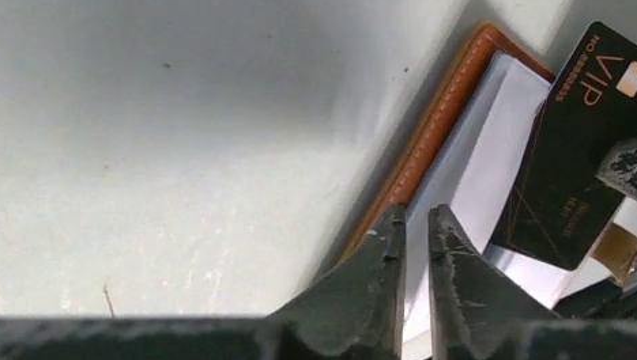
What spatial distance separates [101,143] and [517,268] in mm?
156

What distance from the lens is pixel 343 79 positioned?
0.140m

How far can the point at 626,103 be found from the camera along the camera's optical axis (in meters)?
0.190

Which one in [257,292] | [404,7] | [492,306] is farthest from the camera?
[257,292]

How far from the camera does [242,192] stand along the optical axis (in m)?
0.141

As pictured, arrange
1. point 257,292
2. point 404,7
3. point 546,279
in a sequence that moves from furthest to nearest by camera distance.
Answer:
point 546,279 → point 257,292 → point 404,7

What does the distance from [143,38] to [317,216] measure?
0.070 m

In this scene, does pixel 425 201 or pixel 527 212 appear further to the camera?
pixel 527 212

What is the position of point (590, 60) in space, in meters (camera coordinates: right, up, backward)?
(0.091, 0.040, -0.182)

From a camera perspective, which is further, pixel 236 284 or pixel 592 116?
pixel 592 116

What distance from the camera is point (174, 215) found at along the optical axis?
0.436ft

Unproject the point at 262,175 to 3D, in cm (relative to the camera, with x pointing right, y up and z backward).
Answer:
(-1.3, 0.1, -14.1)

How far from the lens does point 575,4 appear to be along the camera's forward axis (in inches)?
7.14

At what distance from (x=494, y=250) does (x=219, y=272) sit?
10.5 centimetres

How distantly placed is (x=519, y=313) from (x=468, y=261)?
2.5 cm

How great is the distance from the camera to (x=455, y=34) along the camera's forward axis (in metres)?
0.154

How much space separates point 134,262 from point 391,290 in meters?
0.063

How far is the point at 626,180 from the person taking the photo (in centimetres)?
19.6

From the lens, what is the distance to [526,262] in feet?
0.700

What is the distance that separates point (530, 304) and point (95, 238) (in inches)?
3.35

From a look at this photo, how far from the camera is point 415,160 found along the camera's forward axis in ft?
0.552

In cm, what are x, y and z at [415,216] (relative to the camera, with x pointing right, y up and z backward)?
(3.0, -1.1, -17.6)

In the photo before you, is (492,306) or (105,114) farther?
(105,114)
